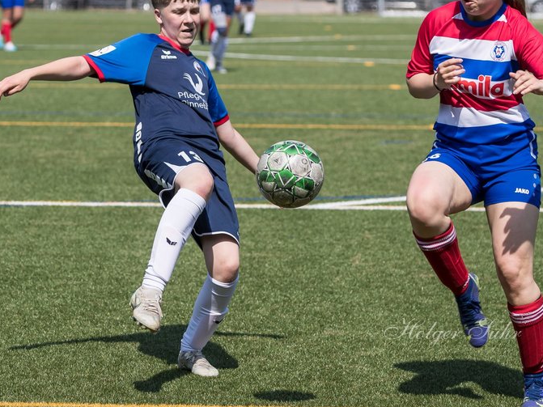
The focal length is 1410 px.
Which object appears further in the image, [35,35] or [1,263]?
[35,35]

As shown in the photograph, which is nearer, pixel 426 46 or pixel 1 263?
pixel 426 46

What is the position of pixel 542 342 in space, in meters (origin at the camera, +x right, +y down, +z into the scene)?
(1.02, 0.53, 5.41)

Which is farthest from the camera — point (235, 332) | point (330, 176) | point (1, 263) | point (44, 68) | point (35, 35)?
point (35, 35)

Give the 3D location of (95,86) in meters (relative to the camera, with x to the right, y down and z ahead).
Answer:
(-2.34, -1.55, 18.53)

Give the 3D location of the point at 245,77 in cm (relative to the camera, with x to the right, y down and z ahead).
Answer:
(-37, -182, 2021)

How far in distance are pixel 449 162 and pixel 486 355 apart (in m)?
0.98

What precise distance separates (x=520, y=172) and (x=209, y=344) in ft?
5.18

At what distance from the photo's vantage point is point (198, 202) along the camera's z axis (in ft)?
17.4

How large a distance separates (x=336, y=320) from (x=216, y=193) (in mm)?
1289

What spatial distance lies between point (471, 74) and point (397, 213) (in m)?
3.90

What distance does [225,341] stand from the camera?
6.22m

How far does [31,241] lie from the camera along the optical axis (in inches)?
326

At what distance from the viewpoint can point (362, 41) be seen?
29.7m

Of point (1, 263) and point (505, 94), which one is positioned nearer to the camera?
point (505, 94)

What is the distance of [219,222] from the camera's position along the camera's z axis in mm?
5503

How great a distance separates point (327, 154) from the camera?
12297 millimetres

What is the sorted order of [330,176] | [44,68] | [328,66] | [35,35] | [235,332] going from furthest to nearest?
[35,35], [328,66], [330,176], [235,332], [44,68]

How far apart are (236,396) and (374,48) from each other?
22493 millimetres

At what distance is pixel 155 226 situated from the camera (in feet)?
28.9

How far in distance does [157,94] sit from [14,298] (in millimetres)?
1660

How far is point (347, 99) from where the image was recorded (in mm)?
16921

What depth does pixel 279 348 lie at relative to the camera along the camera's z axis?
6082 millimetres
